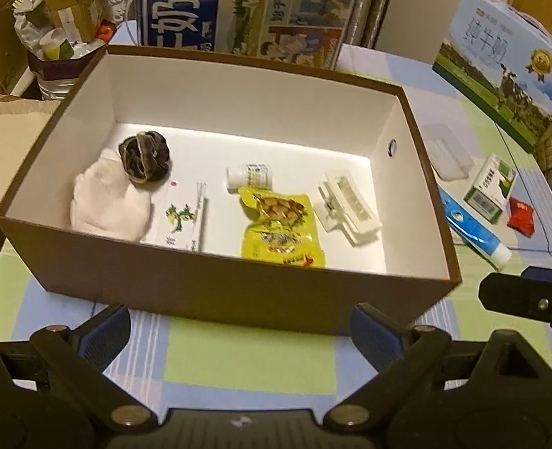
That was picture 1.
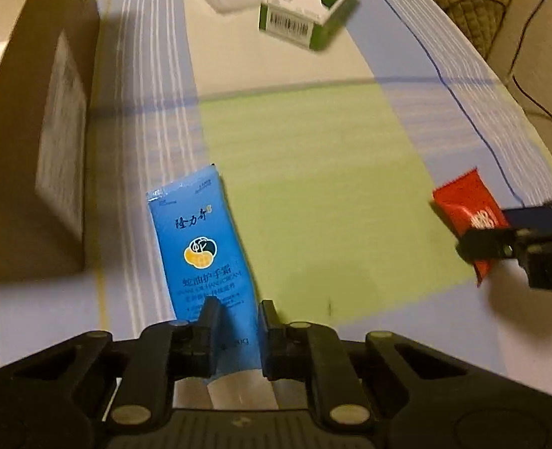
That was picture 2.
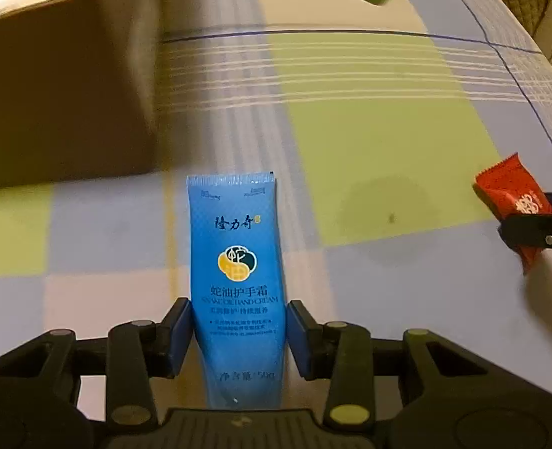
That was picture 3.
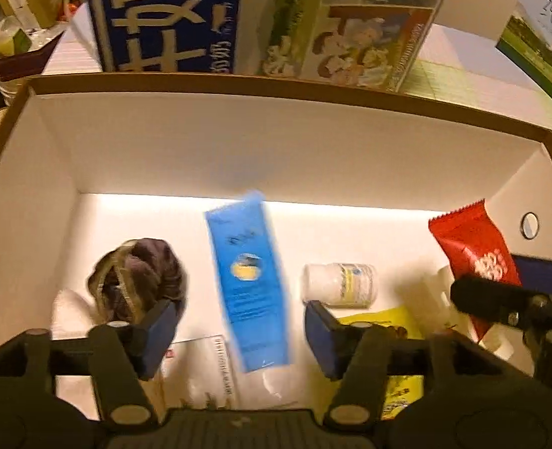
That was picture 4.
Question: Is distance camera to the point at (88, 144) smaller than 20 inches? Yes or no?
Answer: yes

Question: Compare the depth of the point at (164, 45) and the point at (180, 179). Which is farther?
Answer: the point at (180, 179)

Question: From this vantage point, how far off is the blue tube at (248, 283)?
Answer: 9.4 inches

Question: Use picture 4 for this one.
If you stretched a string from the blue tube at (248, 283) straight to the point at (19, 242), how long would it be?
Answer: 5.6 inches

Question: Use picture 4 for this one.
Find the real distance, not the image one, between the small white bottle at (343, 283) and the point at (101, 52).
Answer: 8.2 inches

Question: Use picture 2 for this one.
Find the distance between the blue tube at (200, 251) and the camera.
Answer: 7.3 inches

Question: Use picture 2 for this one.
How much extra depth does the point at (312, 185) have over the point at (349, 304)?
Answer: 1.2 inches

